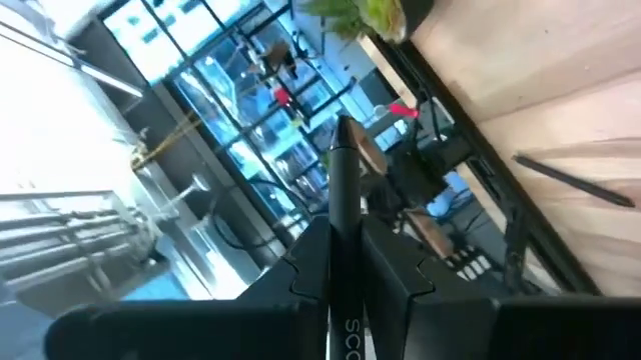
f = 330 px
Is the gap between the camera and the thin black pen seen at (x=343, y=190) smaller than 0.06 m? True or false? False.
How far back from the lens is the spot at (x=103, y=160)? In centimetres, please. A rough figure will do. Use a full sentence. From the lens, the spot at (x=103, y=160) is about 316 cm away.
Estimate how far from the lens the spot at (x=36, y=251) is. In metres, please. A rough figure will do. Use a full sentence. Seen from the camera, the spot at (x=36, y=251) lies at a depth of 2.08 m.
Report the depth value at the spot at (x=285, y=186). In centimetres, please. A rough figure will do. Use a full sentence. The z-distance from the camera to the spot at (x=285, y=186) is 432 cm.
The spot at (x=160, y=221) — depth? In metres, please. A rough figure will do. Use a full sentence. The distance from the camera to the spot at (x=160, y=221) is 3.32 m.
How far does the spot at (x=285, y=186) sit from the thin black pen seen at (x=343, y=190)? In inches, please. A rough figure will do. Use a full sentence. The spot at (x=285, y=186) lies at a distance from the thin black pen seen at (x=343, y=190) of about 167 in.
